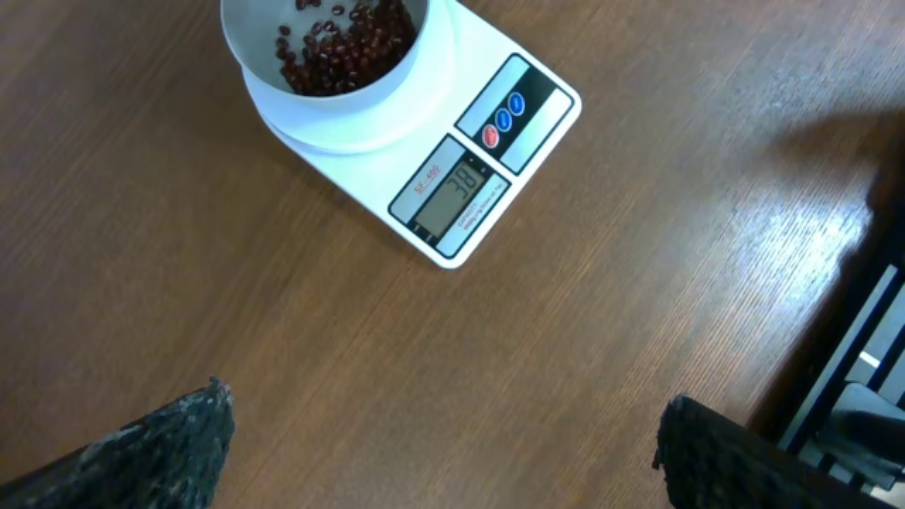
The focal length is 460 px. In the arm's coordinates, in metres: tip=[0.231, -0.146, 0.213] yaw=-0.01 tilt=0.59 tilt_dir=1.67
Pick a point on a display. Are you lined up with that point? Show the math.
Display: pixel (463, 183)
Spot straight below the gripper: (473, 346)
Offset right in the picture ≈ -0.007 m
Offset up in the picture ≈ 0.110 m
Picture right, in the arm's axes = (cos(yaw), sin(yaw)) = (cos(-0.01), sin(-0.01)) = (1.000, -0.010)
Picture up, in the arm's axes = (-sin(yaw), cos(yaw)) = (0.010, 1.000)
Move = offset right * picture right + offset up * picture up = -0.007 * (1.000, -0.010) + 0.110 * (0.010, 1.000) = (-0.006, 0.110) m
New position = tip + move = (0.231, -0.146) + (-0.006, 0.110) = (0.225, -0.036) m
Length of the move = sqrt((-0.006)^2 + 0.110^2) = 0.110 m
Lined up (within 0.02 m)? 0.110 >= 0.02, so no
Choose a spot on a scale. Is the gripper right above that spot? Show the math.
Scale: pixel (431, 149)
Spot straight below the gripper: (473, 346)
Offset right in the picture ≈ -0.028 m
Offset up in the picture ≈ 0.133 m
Picture right, in the arm's axes = (cos(yaw), sin(yaw)) = (cos(-0.01), sin(-0.01)) = (1.000, -0.010)
Picture up, in the arm's axes = (-sin(yaw), cos(yaw)) = (0.010, 1.000)
Move = offset right * picture right + offset up * picture up = -0.028 * (1.000, -0.010) + 0.133 * (0.010, 1.000) = (-0.027, 0.133) m
New position = tip + move = (0.231, -0.146) + (-0.027, 0.133) = (0.204, -0.013) m
Length of the move = sqrt((-0.027)^2 + 0.133^2) = 0.136 m
Lined up (within 0.02 m)? 0.136 >= 0.02, so no
